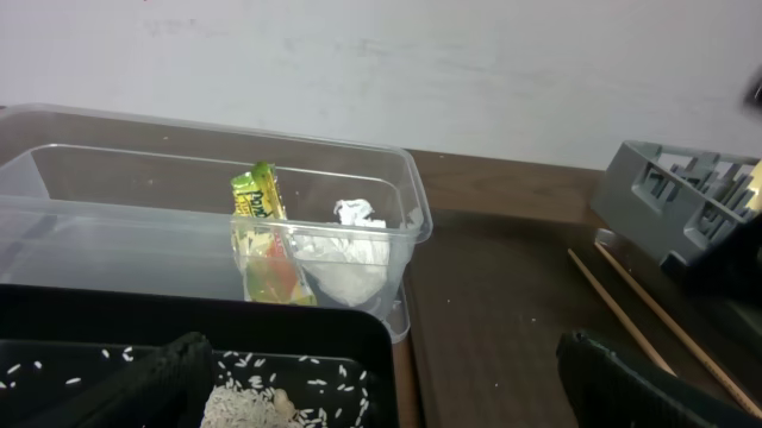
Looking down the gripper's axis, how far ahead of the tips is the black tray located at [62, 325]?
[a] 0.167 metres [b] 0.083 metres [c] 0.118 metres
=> [c]
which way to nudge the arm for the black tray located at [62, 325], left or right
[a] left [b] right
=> [a]
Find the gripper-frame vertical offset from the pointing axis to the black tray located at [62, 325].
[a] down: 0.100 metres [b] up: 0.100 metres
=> [a]
